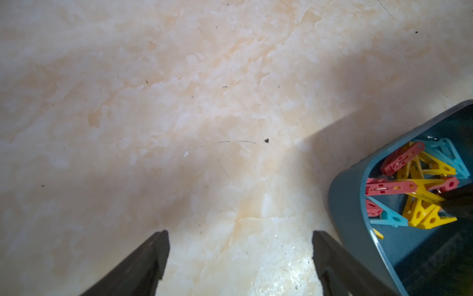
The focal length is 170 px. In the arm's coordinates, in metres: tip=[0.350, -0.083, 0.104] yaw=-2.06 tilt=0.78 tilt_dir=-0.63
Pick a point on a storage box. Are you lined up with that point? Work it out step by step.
Storage box: pixel (343, 199)
Where the gripper would land if lowered vertically: (225, 221)
Gap right in the picture: about 0.116 m
Gap up in the picture: about 0.020 m
Picture right, in the arm's axes = (cos(yaw), sin(yaw)) = (cos(-2.06), sin(-2.06)) = (-0.470, -0.883)
Picture up, in the arm's axes = (-sin(yaw), cos(yaw)) = (0.883, -0.470)
Move = gap right * picture right + gap up * picture up = 0.116 * (-0.470, -0.883) + 0.020 * (0.883, -0.470) = (-0.037, -0.112) m
Target = tip + move = (0.350, -0.083) + (-0.037, -0.112) = (0.313, -0.195) m
Distance to move = sqrt((-0.037)^2 + (-0.112)^2) = 0.118 m
Lined up (within 0.02 m)? 0.118 >= 0.02, so no
